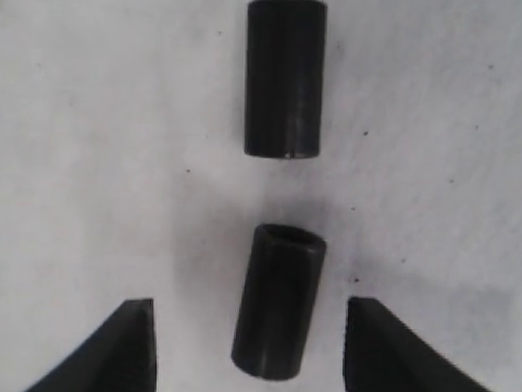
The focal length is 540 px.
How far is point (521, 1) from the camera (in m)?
0.12
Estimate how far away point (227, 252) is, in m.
0.14
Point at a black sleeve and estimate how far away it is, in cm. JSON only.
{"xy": [277, 301], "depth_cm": 12.7}
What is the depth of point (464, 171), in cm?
12.8
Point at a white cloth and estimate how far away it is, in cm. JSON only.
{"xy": [460, 175], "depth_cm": 12.8}
